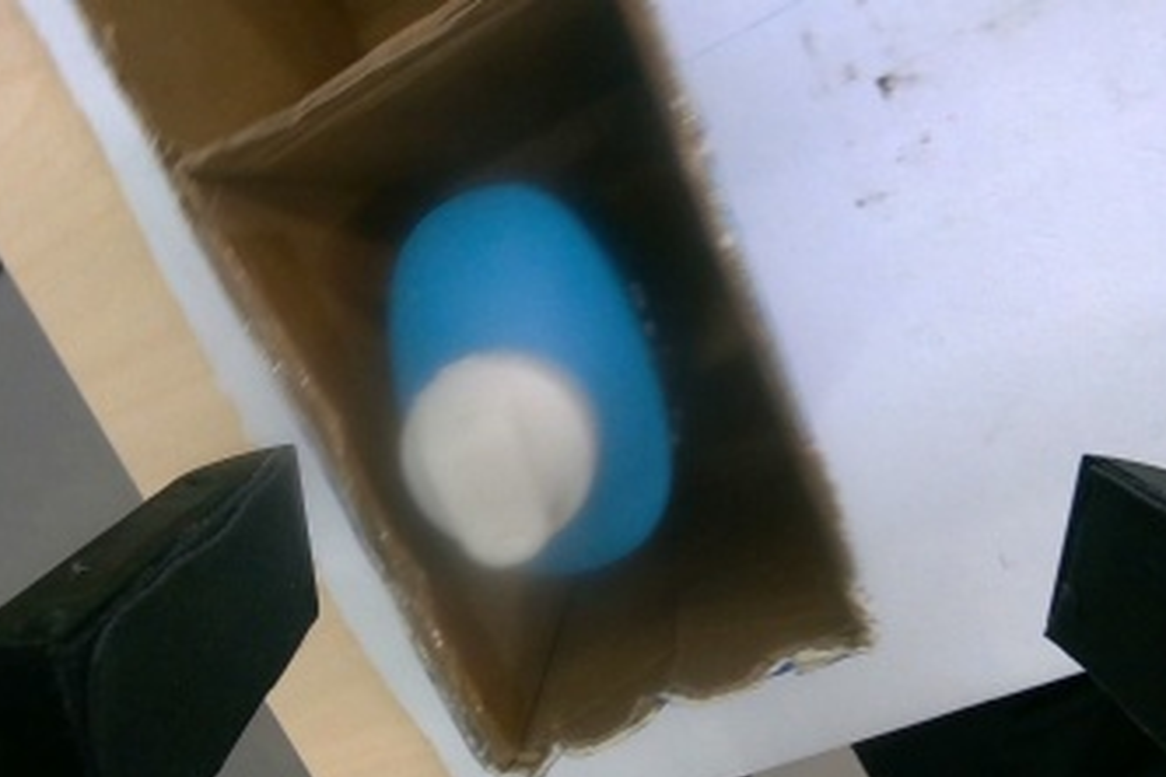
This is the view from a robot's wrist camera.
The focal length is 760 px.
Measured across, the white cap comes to 3.2 centimetres.
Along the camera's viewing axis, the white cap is 12.1 centimetres out.
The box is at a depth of 14.9 centimetres.
